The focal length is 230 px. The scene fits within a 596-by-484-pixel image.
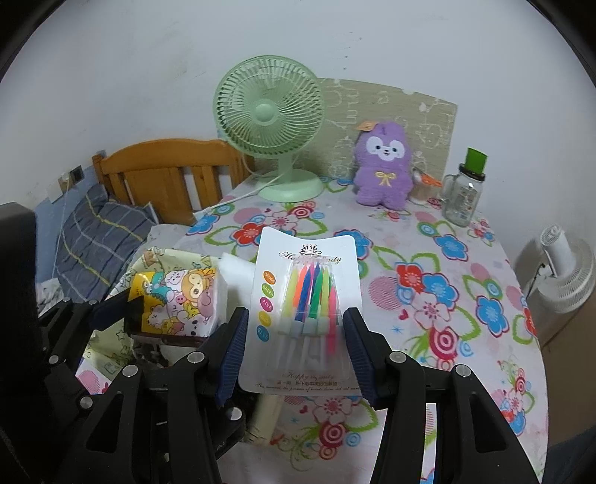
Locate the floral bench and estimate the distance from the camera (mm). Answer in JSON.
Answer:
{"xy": [466, 290], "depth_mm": 307}

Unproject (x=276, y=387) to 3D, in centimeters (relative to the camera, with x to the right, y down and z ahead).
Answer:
(-1.0, 6.6, 10.1)

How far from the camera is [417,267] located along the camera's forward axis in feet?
1.16

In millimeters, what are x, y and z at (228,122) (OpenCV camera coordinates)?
(-134, -261, 384)

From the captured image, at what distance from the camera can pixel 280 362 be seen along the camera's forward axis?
10.7 centimetres

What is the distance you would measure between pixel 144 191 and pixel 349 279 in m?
1.03

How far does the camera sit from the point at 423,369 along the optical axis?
6.5cm

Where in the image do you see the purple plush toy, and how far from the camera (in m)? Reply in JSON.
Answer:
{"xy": [384, 168], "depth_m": 0.456}

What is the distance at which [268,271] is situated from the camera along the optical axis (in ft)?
0.46

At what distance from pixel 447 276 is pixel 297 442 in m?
0.34

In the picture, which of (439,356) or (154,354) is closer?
(154,354)

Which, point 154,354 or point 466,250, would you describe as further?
point 466,250

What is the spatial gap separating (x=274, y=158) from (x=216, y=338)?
0.42 metres

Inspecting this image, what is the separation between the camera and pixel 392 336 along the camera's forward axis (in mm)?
262

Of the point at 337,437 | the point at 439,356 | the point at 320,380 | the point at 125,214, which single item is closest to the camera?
the point at 320,380

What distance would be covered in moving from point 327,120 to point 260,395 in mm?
610

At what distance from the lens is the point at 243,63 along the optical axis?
29.5 cm

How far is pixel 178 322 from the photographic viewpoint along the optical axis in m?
0.13

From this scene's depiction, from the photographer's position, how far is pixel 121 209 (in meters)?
0.78

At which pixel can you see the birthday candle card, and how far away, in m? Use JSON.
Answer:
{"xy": [304, 309], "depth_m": 0.124}
